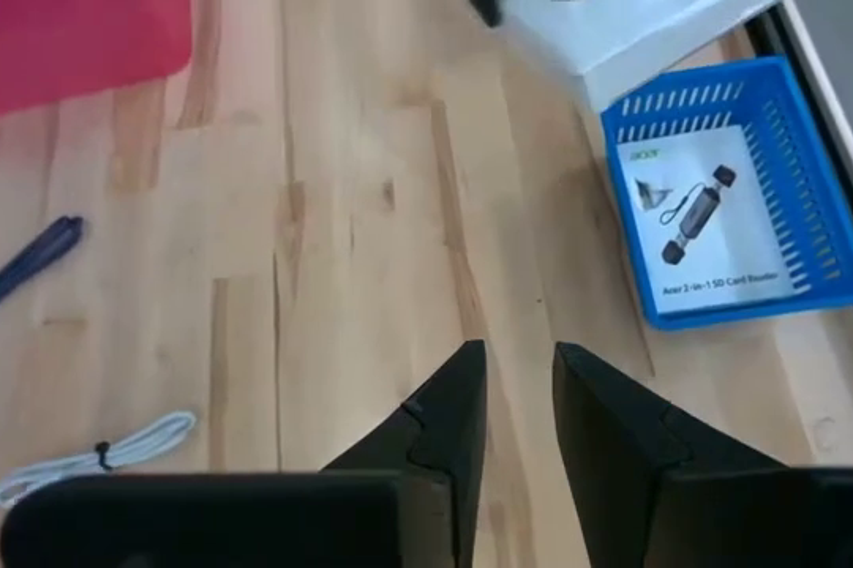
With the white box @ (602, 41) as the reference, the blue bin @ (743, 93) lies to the right in the picture.
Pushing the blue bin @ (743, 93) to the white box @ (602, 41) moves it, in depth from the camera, closer
